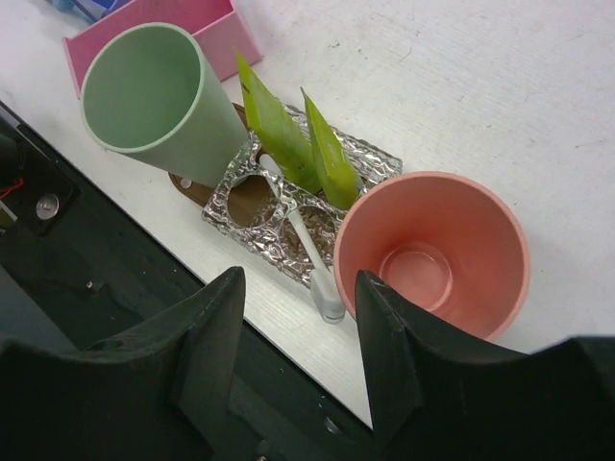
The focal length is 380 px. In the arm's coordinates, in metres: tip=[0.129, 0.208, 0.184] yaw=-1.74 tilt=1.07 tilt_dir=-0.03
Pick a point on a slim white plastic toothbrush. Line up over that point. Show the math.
Slim white plastic toothbrush: at (325, 295)
Where the gripper would land: (327, 284)
Gap right in the image ≈ -0.001 m
Gap up in the image ≈ -0.006 m
Image right, in the arm's axes = (cos(yaw), sin(yaw)) = (cos(-1.74), sin(-1.74)) = (-0.168, -0.986)
Image up, in the arm's axes = (-sin(yaw), cos(yaw)) = (0.986, -0.168)
Move = gap right × image right + gap up × image up = -0.001 × (-0.168, -0.986) + (-0.006) × (0.986, -0.168) = (-0.006, 0.002) m
Goal = tip + move = (0.129, 0.208) + (-0.006, 0.002) = (0.123, 0.210) m
Distance to move = √((-0.006)² + 0.002²) = 0.006 m
Already lined up (within 0.02 m)? 0.006 < 0.02, so yes
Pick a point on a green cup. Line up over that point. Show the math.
Green cup: at (157, 108)
Where the gripper would land: (327, 284)
Gap right in the image ≈ -0.140 m
Gap up in the image ≈ 0.138 m
Image right, in the arm's axes = (cos(yaw), sin(yaw)) = (cos(-1.74), sin(-1.74)) = (-0.168, -0.986)
Image up, in the arm's axes = (-sin(yaw), cos(yaw)) = (0.986, -0.168)
Move = gap right × image right + gap up × image up = -0.140 × (-0.168, -0.986) + 0.138 × (0.986, -0.168) = (0.160, 0.115) m
Goal = tip + move = (0.129, 0.208) + (0.160, 0.115) = (0.289, 0.323) m
Distance to move = √(0.160² + 0.115²) = 0.197 m
Already lined up (within 0.02 m)? 0.197 ≥ 0.02, so no
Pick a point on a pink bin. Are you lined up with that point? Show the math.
Pink bin: at (214, 23)
Where the gripper would land: (327, 284)
Gap right in the image ≈ -0.108 m
Gap up in the image ≈ 0.227 m
Image right, in the arm's axes = (cos(yaw), sin(yaw)) = (cos(-1.74), sin(-1.74)) = (-0.168, -0.986)
Image up, in the arm's axes = (-sin(yaw), cos(yaw)) = (0.986, -0.168)
Move = gap right × image right + gap up × image up = -0.108 × (-0.168, -0.986) + 0.227 × (0.986, -0.168) = (0.242, 0.068) m
Goal = tip + move = (0.129, 0.208) + (0.242, 0.068) = (0.371, 0.276) m
Distance to move = √(0.242² + 0.068²) = 0.251 m
Lined up (within 0.02 m)? 0.251 ≥ 0.02, so no
